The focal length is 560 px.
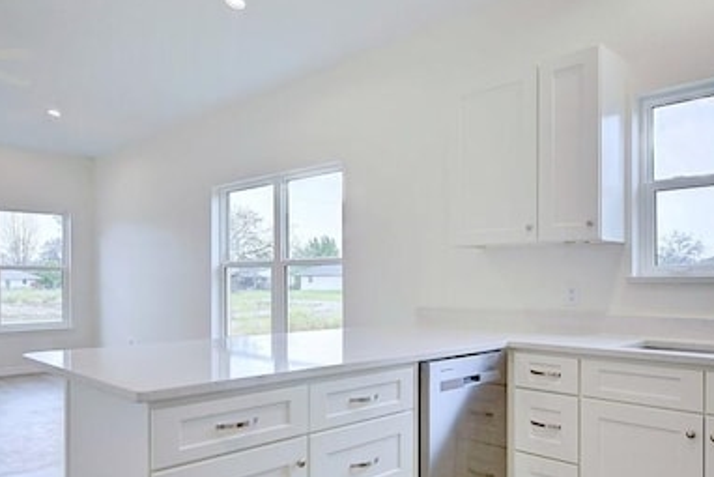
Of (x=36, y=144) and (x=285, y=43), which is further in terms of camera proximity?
(x=36, y=144)

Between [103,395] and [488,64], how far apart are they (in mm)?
2937

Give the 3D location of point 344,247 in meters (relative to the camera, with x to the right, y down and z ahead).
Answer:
(-0.11, 0.08, 4.21)

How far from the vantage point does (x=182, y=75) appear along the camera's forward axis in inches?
177

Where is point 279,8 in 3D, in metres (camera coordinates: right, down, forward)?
(-0.49, -1.37, 3.50)

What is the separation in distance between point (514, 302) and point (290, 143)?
2325 mm

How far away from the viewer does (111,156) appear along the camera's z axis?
6938 millimetres

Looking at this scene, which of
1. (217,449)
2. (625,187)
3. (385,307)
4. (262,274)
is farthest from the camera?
(262,274)

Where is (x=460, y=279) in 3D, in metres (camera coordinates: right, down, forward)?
(0.63, 0.27, 3.53)

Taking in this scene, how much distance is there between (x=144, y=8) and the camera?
339 centimetres

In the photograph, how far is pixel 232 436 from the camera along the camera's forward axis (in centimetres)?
151

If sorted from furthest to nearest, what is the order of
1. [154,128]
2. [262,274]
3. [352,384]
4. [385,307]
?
[154,128] → [262,274] → [385,307] → [352,384]

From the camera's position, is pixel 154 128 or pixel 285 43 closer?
pixel 285 43

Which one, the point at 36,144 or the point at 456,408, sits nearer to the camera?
the point at 456,408

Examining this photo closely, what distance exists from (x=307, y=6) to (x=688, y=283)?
2537mm

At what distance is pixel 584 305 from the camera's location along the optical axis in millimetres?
3045

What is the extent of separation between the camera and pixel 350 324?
13.6ft

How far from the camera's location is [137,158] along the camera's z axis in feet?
21.2

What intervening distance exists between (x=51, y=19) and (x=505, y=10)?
2.76 m

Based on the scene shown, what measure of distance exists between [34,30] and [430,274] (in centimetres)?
303

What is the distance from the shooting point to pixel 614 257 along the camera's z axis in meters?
3.00

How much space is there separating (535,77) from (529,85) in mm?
40

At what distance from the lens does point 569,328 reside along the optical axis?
306 cm
